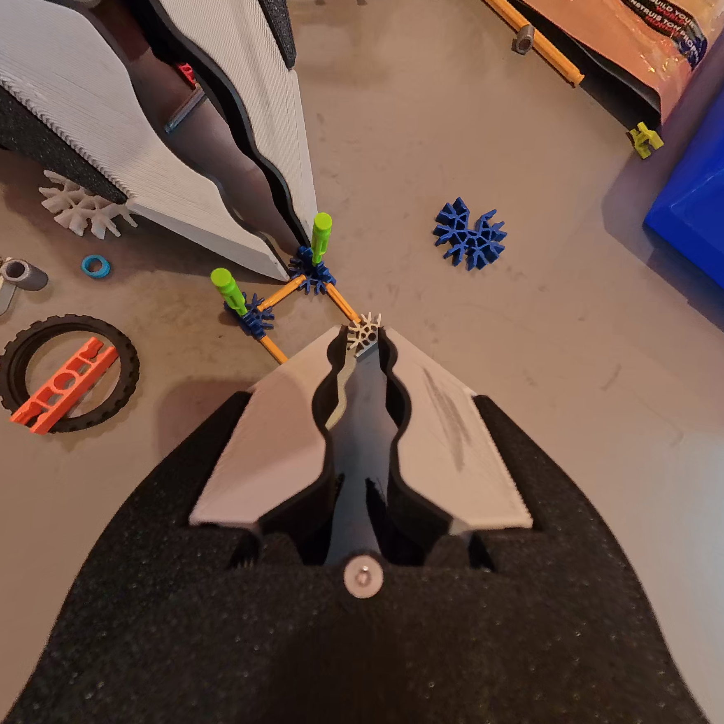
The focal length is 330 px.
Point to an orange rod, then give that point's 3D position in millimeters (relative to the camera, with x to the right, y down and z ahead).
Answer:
(341, 301), at (-10, -28, 153)

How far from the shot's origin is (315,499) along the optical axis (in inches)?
2.69

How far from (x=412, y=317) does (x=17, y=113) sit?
5.46 inches

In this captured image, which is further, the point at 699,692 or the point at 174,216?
the point at 699,692

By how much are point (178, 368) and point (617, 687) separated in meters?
0.152

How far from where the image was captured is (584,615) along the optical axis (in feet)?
0.164

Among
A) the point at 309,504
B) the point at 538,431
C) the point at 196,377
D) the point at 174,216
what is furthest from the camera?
the point at 538,431

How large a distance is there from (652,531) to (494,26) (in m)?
0.297

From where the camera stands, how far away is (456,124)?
0.608 ft

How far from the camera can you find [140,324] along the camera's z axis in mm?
140

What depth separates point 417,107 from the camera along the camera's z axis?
0.599ft

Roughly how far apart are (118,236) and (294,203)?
82mm

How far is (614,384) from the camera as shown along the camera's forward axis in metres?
0.174

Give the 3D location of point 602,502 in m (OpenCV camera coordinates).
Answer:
(0.118, 0.069, 0.161)

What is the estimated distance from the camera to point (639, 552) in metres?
0.159

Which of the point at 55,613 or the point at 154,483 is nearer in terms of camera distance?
the point at 154,483

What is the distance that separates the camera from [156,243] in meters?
0.147

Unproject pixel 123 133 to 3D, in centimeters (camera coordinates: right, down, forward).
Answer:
(-6.4, -6.2, 9.1)

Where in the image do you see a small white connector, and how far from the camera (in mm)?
(363, 331), 153 mm
